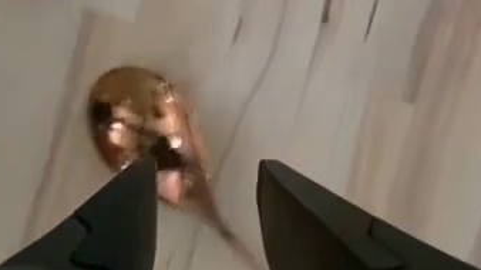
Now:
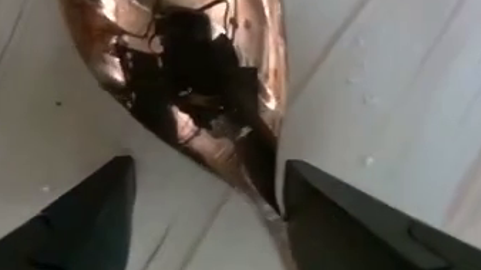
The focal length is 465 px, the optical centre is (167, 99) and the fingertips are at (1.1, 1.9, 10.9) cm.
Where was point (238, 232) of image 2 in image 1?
[213, 251]
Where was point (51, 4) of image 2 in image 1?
[85, 138]
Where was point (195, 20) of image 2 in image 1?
[160, 136]
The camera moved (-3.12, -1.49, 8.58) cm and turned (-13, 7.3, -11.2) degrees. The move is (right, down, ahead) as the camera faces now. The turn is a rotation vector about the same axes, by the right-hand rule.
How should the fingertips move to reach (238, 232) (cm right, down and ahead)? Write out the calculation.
Same point in image 1: (213, 251)
Lens distortion: small
Corrected for the turn = (213, 251) rotated by (13, -7.3, 11.2) degrees = (134, 141)
Shift in x = 134 − 238 = -104 px
Pixels from centre = 134 − 167 = -33 px
Depth = (focal length × move right − pixels from centre × move ahead) ÷ shift = (465 × (-3.12) − (-33) × 8.58) ÷ (-104) = (-1450.8 − (-283.14)) ÷ (-104) = -1167.66 ÷ (-104) = 11.2 cm
Right of the camera = (x − centre x) × depth ÷ focal length = (238 − 167) × 11.2 ÷ 465 = 1.7 cm
Down from the camera = (y − centre y) × depth ÷ focal length = (232 − 99) × 11.2 ÷ 465 = 3.2 cm
From the fingertips = (right, down, depth) − fingertips = (1.7, 3.2, 11.2) − (1.1, 1.9, 10.9) = (0.6, 1.3, 0.3) cm
If I closed now, would that point be between the fingertips? maybe
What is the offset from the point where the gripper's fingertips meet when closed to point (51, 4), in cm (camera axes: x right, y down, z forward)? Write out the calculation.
Same point in image 1: (85, 138)
Lens distortion: small
Corrected for the turn = (85, 138) rotated by (13, -7.3, 11.2) degrees = (25, 9)
Shift in x = 25 − 51 = -26 px
Pixels from centre = 25 − 167 = -142 px
Depth = (focal length × move right − pixels from centre × move ahead) ÷ shift = (465 × (-3.12) − (-142) × 8.58) ÷ (-26) = (-1450.8 − (-1218.36)) ÷ (-26) = -232.44 ÷ (-26) = 8.9 cm
Right of the camera = (x − centre x) × depth ÷ focal length = (51 − 167) × 8.9 ÷ 465 = -2.2 cm
Down from the camera = (y − centre y) × depth ÷ focal length = (4 − 99) × 8.9 ÷ 465 = -1.8 cm
From the fingertips = (right, down, depth) − fingertips = (-2.2, -1.8, 8.9) − (1.1, 1.9, 10.9) = (-3.3, -3.7, -2.0) cm
If I closed now, would that point be between the fingertips? no
